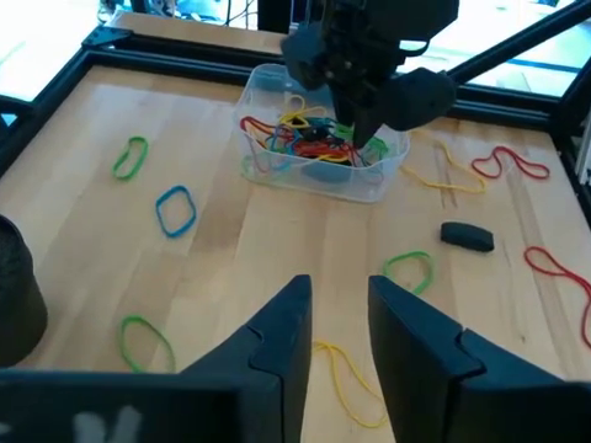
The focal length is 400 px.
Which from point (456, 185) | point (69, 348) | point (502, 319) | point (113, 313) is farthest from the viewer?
point (456, 185)

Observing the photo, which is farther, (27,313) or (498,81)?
(498,81)

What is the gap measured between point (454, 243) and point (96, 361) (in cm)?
38.4

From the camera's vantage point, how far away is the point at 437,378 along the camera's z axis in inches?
2.49

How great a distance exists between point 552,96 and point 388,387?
2.278ft

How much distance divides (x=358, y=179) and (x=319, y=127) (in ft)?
0.350

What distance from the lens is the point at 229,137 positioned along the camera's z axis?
53.7 cm

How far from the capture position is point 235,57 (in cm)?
64.1

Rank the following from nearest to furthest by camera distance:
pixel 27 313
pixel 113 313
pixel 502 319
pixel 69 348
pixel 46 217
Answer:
pixel 27 313, pixel 69 348, pixel 113 313, pixel 502 319, pixel 46 217

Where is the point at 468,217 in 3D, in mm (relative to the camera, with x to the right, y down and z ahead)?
(210, -5, 485)

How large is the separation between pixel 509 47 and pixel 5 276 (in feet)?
1.985

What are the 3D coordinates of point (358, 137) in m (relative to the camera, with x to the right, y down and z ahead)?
(0.066, -0.087, 0.415)

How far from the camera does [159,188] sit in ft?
1.539

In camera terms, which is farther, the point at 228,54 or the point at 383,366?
the point at 228,54

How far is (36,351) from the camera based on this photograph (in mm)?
342

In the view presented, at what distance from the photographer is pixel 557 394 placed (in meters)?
0.038

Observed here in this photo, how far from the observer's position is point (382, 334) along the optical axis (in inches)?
3.58

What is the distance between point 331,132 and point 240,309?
0.268 metres

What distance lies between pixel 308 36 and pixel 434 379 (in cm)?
34.1

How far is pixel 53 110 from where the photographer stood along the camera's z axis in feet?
1.757

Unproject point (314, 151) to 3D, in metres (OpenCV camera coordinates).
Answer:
(0.023, -0.085, 0.489)

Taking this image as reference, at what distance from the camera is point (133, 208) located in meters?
0.447

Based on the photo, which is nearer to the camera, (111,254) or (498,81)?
(111,254)
